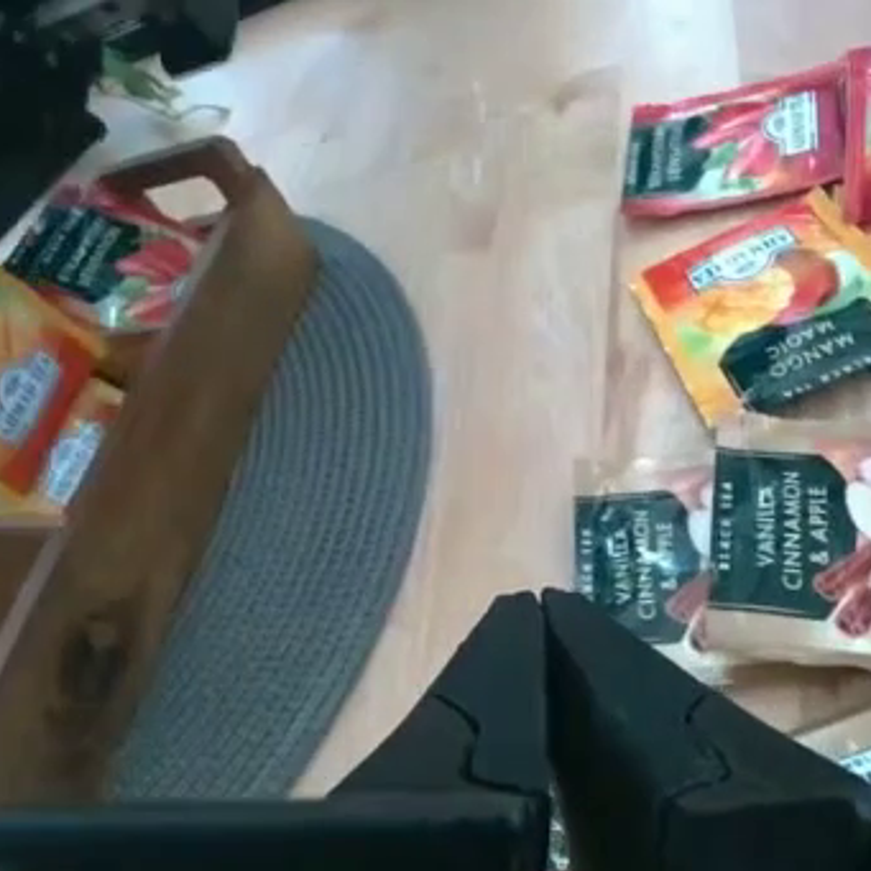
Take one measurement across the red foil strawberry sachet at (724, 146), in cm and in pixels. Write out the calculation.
Physical span ≈ 7.1 cm
Opposite edges: (625, 168), (840, 122)
Span in the image = sqrt((840 - 625)^2 + (168 - 122)^2) = 220 px
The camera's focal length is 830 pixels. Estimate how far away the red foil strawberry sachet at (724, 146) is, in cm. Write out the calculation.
Depth = focal length * physical span / span in the image = 830 * 7.1 / 220 = 26.8 cm
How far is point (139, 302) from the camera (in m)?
0.310
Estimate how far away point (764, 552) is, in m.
0.186
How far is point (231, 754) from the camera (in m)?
0.225
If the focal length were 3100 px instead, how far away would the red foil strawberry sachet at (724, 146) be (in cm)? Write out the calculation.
Depth = focal length * physical span / span in the image = 3100 * 7.1 / 220 = 100.0 cm
